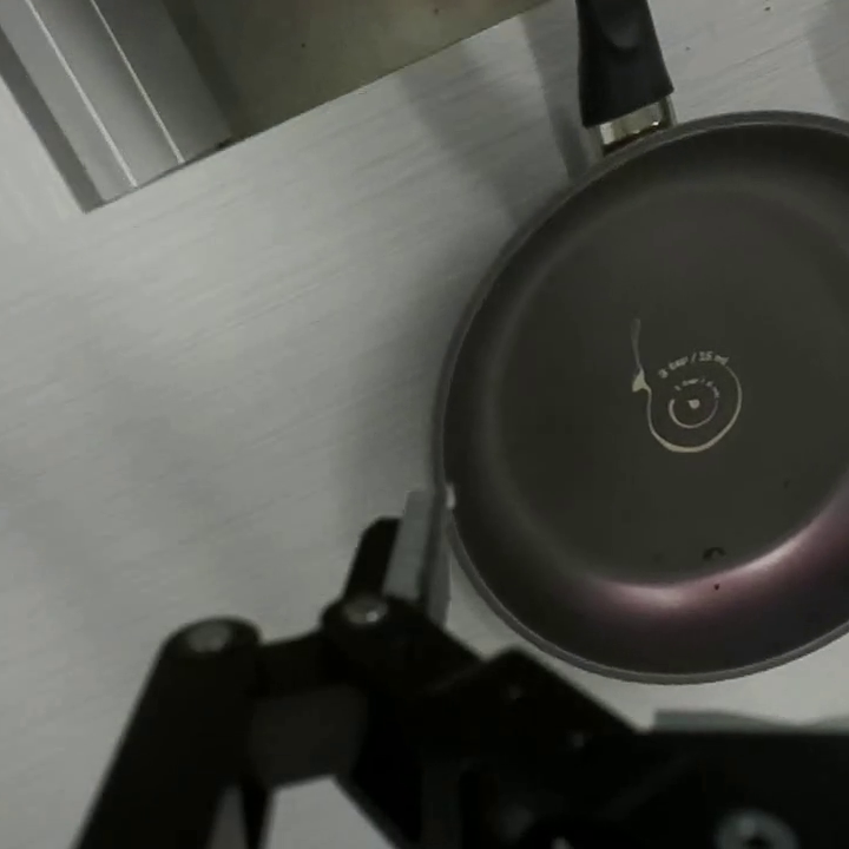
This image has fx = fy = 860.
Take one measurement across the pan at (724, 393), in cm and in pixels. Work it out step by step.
Physical size ≈ 30.9 cm
Edge pixels: (620, 677), (826, 117)
Size in pixels = √((826 - 620)² + (677 - 117)²) = 597 px
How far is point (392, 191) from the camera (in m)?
0.447
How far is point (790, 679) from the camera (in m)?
0.598
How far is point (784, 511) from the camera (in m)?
0.537
